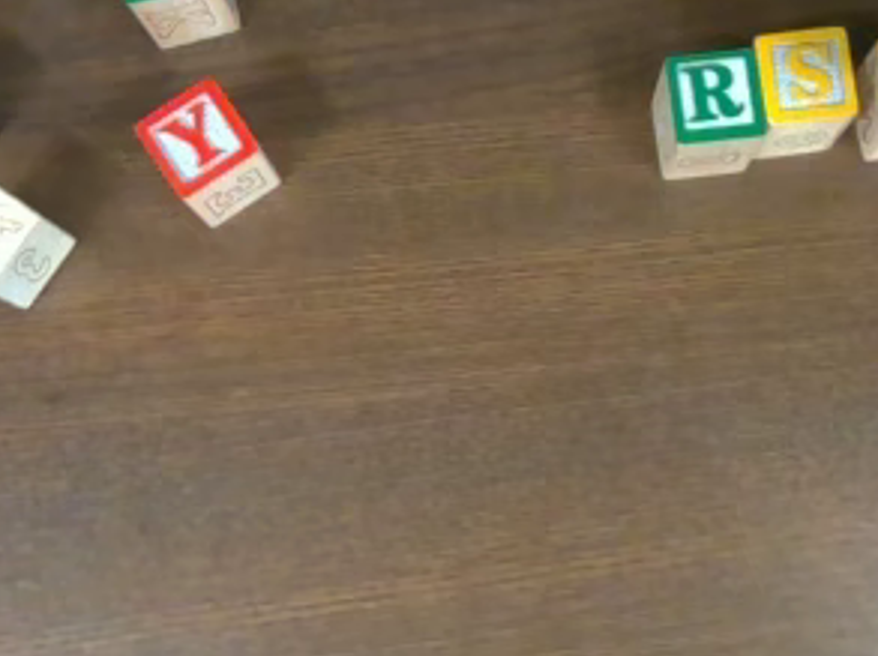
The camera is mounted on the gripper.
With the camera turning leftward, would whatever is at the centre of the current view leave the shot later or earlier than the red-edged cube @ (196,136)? Earlier.
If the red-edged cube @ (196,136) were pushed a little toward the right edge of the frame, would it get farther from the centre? No.
